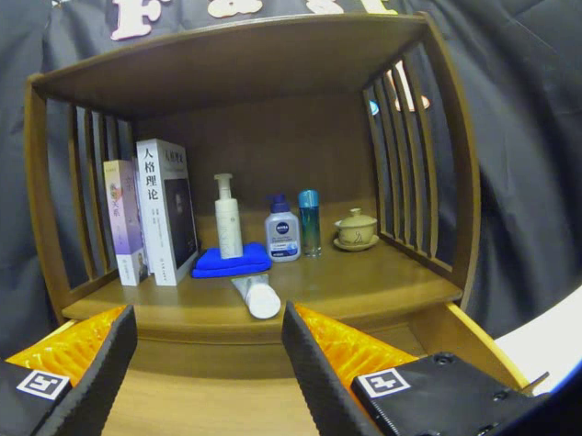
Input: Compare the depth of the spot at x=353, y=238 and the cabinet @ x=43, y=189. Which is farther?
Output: spot at x=353, y=238
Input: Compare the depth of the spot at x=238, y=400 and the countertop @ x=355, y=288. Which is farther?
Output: countertop @ x=355, y=288
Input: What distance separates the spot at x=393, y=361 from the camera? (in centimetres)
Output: 9.9
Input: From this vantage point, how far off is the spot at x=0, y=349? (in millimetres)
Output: 471
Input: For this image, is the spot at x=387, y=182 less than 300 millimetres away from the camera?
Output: no
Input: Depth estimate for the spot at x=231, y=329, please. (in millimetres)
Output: 314
